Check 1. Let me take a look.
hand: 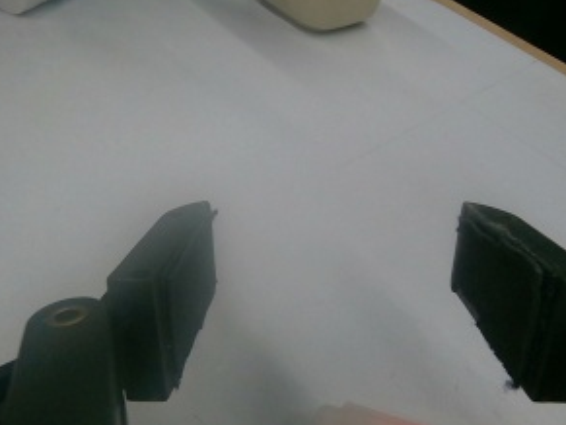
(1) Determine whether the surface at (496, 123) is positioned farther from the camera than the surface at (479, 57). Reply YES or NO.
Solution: NO.
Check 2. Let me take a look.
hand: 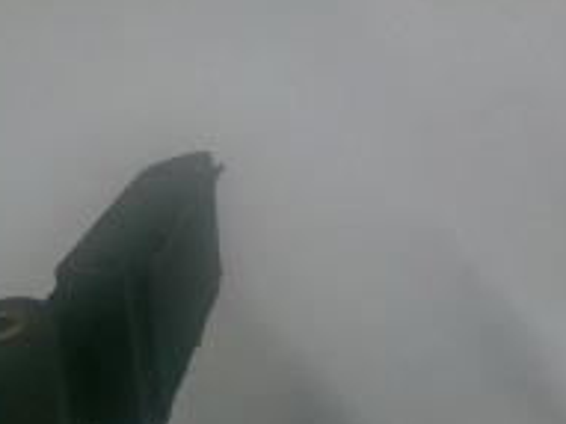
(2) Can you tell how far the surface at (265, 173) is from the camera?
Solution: The camera is 6.9 inches from the surface at (265, 173).
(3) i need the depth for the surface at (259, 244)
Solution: About 6.3 inches.
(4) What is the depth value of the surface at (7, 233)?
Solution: Depth: 6.0 inches.
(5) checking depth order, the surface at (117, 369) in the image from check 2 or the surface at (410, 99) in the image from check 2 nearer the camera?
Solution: Should be the surface at (117, 369) in the image from check 2.
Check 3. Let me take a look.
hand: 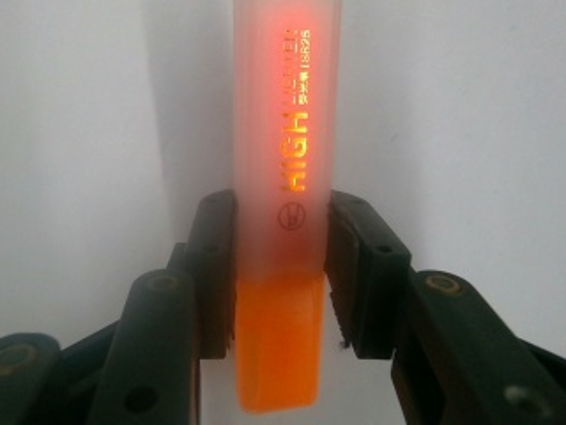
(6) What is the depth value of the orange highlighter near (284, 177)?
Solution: Its depth is about 3.3 inches.
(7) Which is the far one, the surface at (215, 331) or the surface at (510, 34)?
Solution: The surface at (510, 34) lies farther out.
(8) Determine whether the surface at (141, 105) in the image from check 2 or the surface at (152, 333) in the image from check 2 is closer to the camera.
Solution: I'd say the surface at (152, 333) in the image from check 2.
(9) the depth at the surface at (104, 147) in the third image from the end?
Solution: Depth: 7.3 inches.
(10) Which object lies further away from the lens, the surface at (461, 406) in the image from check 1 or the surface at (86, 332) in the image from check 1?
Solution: My answer is the surface at (461, 406) in the image from check 1.
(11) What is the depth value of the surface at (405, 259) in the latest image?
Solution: Its depth is about 2.9 inches.
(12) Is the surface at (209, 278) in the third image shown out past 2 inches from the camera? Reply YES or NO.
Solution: YES.
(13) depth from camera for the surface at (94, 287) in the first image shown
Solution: 5.5 inches, roughly.
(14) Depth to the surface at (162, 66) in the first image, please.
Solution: Around 9.3 inches.
